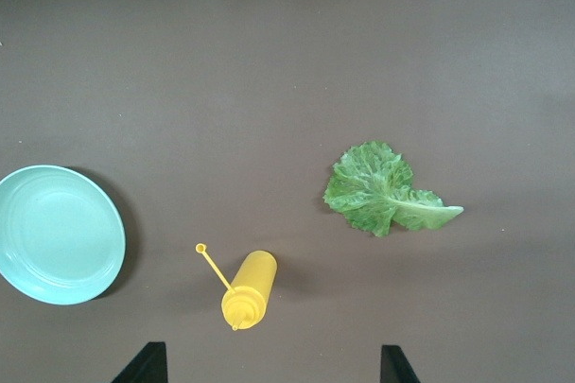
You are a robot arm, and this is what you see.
After img = np.flipud(img), which side of the green lettuce leaf is the yellow squeeze bottle near (247, 294) on, left or right?
left
From the camera's spot, on which side of the yellow squeeze bottle near (247, 294) should I tell someone to look for the green lettuce leaf, left or right?
right
